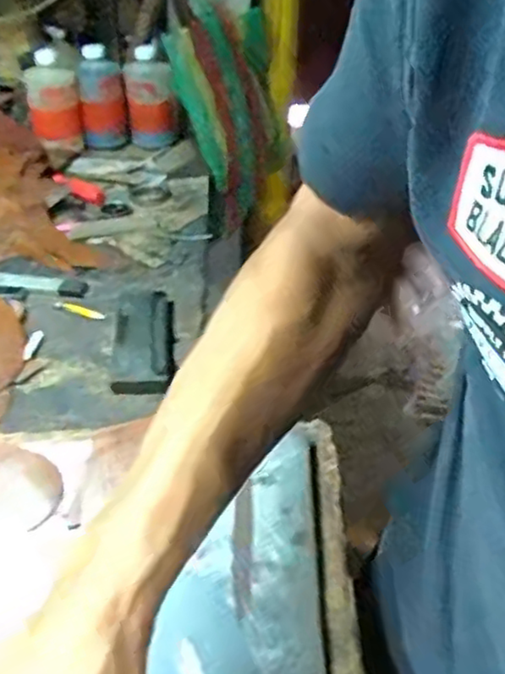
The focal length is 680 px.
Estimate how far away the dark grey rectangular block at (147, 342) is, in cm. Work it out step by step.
Endpoints: (143, 291), (142, 394)
Real span ≈ 10.1 cm
Span in pixels = √((143 − 142)² + (394 − 291)²) = 103 px
Distance = focal length × real span ÷ span in pixels = 680 × 10.1 ÷ 103 = 66.7 cm
